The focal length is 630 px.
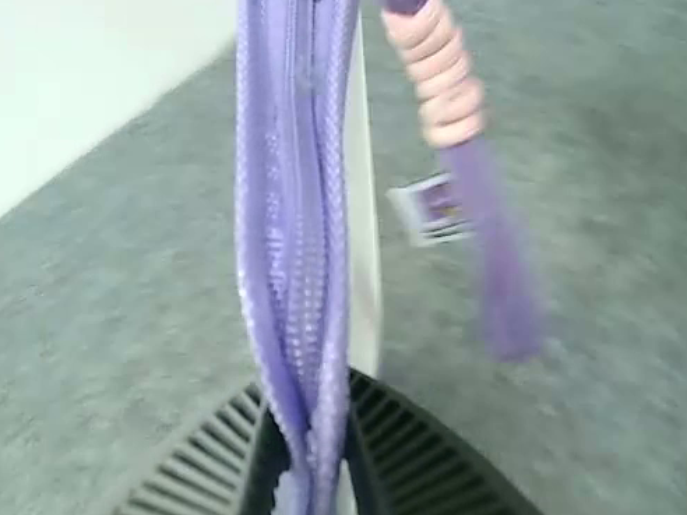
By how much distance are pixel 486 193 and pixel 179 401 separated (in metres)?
0.209

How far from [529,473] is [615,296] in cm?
10.0

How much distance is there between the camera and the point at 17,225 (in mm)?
480

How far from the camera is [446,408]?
0.290 meters

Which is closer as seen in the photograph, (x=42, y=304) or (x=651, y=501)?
(x=651, y=501)

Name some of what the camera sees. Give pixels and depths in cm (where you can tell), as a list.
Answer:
- purple pouch [302,218]
- purple strap [496,260]: 33.8 cm
- small white tag [430,208]: 37.6 cm

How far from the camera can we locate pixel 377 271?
0.354m

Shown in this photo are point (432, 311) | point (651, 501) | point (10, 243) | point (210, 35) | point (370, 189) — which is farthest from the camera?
point (210, 35)

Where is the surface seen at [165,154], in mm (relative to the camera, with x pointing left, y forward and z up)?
(137, 488, 79)

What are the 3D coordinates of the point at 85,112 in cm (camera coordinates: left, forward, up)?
(20.5, 50.9, 11.5)

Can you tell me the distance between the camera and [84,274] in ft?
1.382

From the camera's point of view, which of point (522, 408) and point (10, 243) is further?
point (10, 243)

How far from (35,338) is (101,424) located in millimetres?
93

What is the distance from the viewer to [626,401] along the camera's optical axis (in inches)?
10.67

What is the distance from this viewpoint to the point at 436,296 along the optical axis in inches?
13.11

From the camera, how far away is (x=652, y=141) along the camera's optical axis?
0.364 meters

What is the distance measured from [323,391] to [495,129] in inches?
13.09

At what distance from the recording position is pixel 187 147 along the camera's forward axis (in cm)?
48.7
